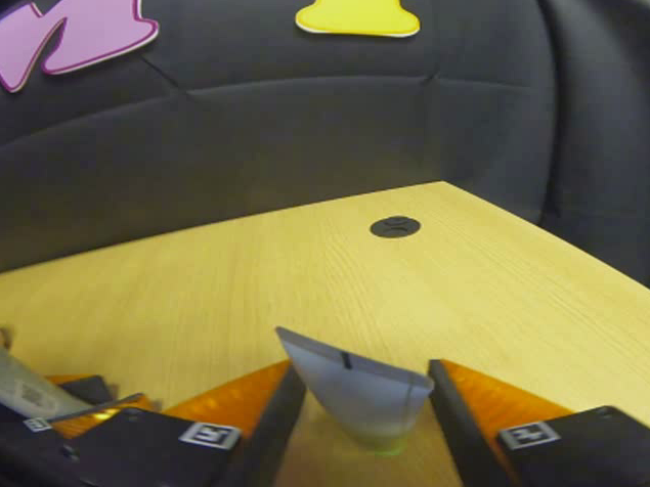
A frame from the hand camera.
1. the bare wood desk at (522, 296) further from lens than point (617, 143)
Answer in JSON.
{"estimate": false}
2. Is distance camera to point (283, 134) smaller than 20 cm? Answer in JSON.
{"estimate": false}
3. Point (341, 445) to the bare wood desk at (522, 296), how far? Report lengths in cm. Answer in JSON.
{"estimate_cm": 18.9}
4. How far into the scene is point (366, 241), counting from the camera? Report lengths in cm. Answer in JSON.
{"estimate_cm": 34.6}
